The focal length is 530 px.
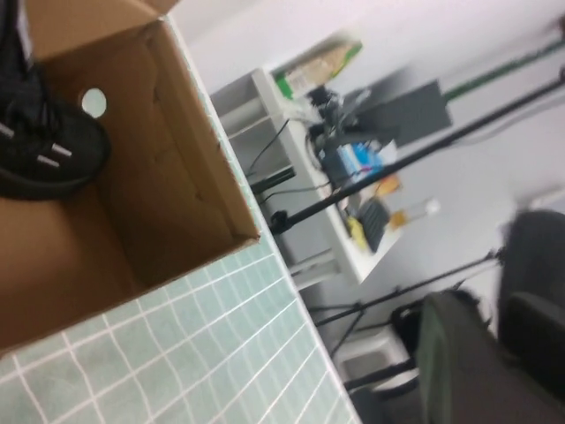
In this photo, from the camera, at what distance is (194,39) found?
36.97 inches

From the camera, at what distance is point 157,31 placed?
0.407 m

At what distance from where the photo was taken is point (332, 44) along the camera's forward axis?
4.171 ft

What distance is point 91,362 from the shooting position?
15.04 inches

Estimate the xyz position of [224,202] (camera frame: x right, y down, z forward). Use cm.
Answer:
(-4.2, -1.3, 40.4)

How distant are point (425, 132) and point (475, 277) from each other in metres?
0.892

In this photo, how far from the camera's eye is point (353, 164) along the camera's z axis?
4.518 ft

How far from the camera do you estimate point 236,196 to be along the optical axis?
0.401m

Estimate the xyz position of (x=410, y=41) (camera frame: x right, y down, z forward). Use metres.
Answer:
(0.377, -0.511, 1.543)

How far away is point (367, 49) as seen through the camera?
1.422 m

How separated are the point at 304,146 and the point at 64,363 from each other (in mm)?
952

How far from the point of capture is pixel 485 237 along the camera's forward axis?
242.6 centimetres

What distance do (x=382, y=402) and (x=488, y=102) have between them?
1355 millimetres

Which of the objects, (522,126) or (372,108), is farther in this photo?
(522,126)

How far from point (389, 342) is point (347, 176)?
4.017 ft

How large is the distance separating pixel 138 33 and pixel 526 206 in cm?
230.1

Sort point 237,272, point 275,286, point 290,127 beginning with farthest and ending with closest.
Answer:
1. point 290,127
2. point 275,286
3. point 237,272

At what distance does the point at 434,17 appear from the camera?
142.9cm

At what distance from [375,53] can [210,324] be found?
3.822 feet

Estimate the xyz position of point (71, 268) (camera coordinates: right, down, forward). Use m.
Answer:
(-0.153, 0.036, 0.395)

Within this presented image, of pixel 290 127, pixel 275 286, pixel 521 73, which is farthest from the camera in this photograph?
pixel 521 73

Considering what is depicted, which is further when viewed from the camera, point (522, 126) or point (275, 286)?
point (522, 126)

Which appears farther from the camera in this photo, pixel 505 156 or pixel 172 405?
pixel 505 156
